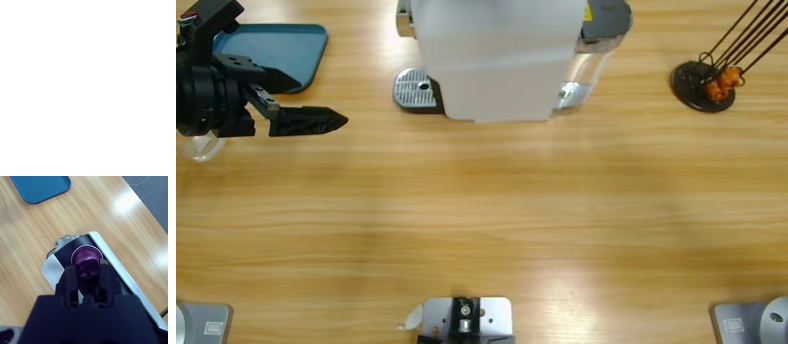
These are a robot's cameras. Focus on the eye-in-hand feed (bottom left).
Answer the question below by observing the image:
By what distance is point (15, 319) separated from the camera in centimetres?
29.8

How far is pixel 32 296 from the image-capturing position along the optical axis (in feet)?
1.041

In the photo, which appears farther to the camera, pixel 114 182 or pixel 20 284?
pixel 114 182

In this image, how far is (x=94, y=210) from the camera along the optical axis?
404 millimetres

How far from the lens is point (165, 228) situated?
4.319 ft

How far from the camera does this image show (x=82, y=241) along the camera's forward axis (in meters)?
0.144

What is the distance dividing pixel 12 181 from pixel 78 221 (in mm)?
248

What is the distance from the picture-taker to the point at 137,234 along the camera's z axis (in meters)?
0.403

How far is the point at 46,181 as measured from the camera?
15.92 inches

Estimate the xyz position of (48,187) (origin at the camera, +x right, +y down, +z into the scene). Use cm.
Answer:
(-11.5, -23.7, 40.0)

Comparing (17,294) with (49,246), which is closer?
(17,294)

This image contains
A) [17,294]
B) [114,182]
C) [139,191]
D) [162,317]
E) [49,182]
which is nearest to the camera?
[17,294]

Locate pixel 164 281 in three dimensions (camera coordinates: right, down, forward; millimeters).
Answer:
(265, 72, 374)

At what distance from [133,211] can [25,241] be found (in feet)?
1.225

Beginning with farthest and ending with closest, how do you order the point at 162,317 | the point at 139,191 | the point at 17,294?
the point at 139,191, the point at 162,317, the point at 17,294

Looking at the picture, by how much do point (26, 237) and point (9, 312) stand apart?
0.700 ft

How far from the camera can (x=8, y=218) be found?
0.362 m

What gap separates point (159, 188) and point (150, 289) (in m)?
1.616

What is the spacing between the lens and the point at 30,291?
320 millimetres

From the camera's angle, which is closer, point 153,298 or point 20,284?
point 20,284

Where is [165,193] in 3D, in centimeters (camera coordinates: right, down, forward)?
(100.0, -81.7, 143.8)

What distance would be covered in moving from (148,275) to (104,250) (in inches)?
11.69

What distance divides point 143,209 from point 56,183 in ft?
1.042
